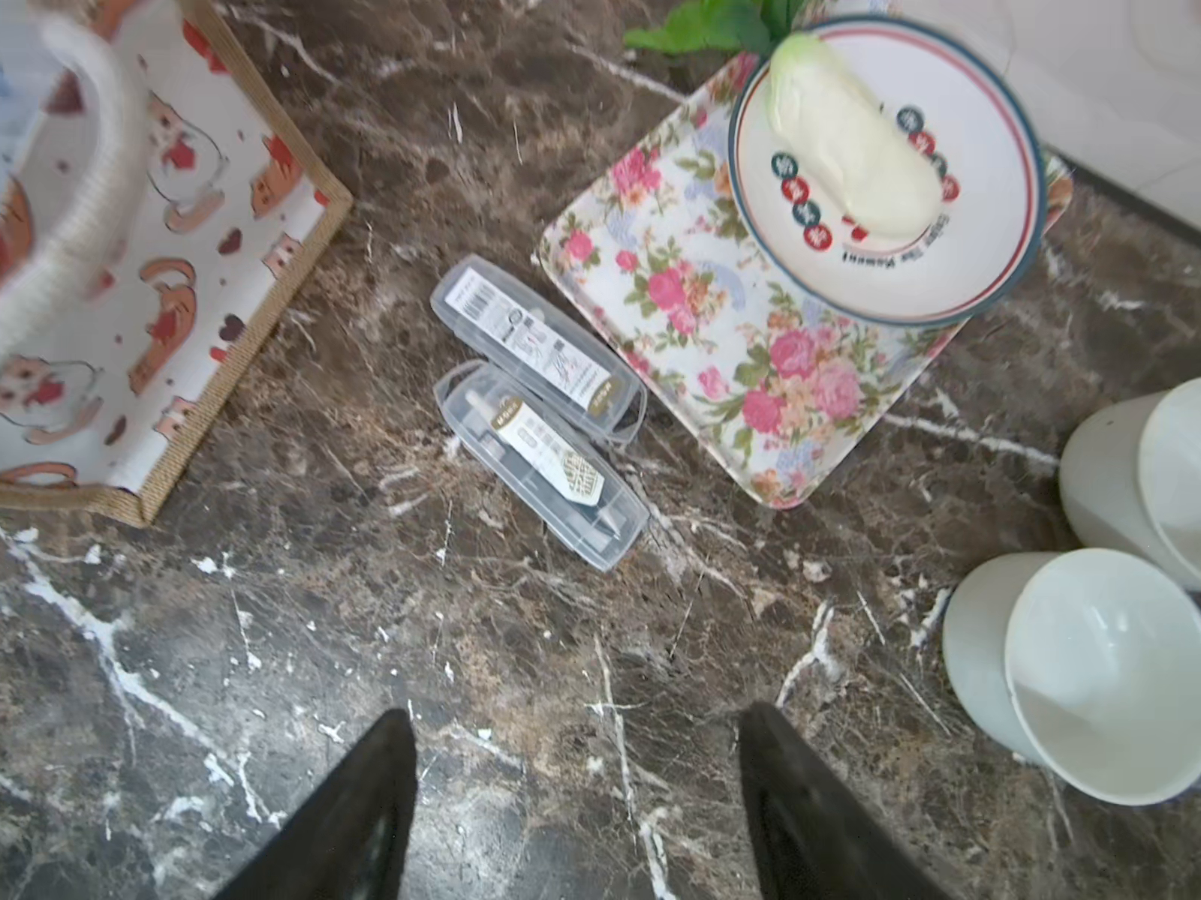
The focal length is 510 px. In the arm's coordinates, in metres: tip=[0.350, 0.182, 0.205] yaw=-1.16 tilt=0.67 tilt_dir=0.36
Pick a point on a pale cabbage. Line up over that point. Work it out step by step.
Pale cabbage: at (850, 156)
Spot straight below the gripper: (565, 620)
Gap right in the image ≈ 0.158 m
Gap up in the image ≈ 0.241 m
Image right, in the arm's axes = (cos(yaw), sin(yaw)) = (cos(-1.16), sin(-1.16)) = (0.399, -0.917)
Image up, in the arm's axes = (-sin(yaw), cos(yaw)) = (0.917, 0.399)
Move = gap right · image right + gap up · image up = 0.158 · (0.399, -0.917) + 0.241 · (0.917, 0.399) = (0.284, -0.049) m
Target = tip + move = (0.350, 0.182) + (0.284, -0.049) = (0.634, 0.133) m
Distance to move = √(0.284² + (-0.049)²) = 0.288 m
Lined up already (within 0.02 m)? 0.288 ≥ 0.02, so no
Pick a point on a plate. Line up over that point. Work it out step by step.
Plate: at (988, 265)
Spot straight below the gripper: (565, 620)
Gap right in the image ≈ 0.254 m
Gap up in the image ≈ 0.196 m
Image right, in the arm's axes = (cos(yaw), sin(yaw)) = (cos(-1.16), sin(-1.16)) = (0.399, -0.917)
Image up, in the arm's axes = (-sin(yaw), cos(yaw)) = (0.917, 0.399)
Move = gap right · image right + gap up · image up = 0.254 · (0.399, -0.917) + 0.196 · (0.917, 0.399) = (0.281, -0.155) m
Target = tip + move = (0.350, 0.182) + (0.281, -0.155) = (0.631, 0.027) m
Distance to move = √(0.281² + (-0.155)²) = 0.321 m
Lined up already (within 0.02 m)? 0.321 ≥ 0.02, so no
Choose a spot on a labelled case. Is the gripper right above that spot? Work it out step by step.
Labelled case: at (536, 347)
Spot straight below the gripper: (565, 620)
Gap right in the image ≈ -0.018 m
Gap up in the image ≈ 0.142 m
Image right, in the arm's axes = (cos(yaw), sin(yaw)) = (cos(-1.16), sin(-1.16)) = (0.399, -0.917)
Image up, in the arm's axes = (-sin(yaw), cos(yaw)) = (0.917, 0.399)
Move = gap right · image right + gap up · image up = -0.018 · (0.399, -0.917) + 0.142 · (0.917, 0.399) = (0.123, 0.073) m
Target = tip + move = (0.350, 0.182) + (0.123, 0.073) = (0.473, 0.255) m
Distance to move = √(0.123² + 0.073²) = 0.143 m
Lined up (within 0.02 m)? 0.143 ≥ 0.02, so no
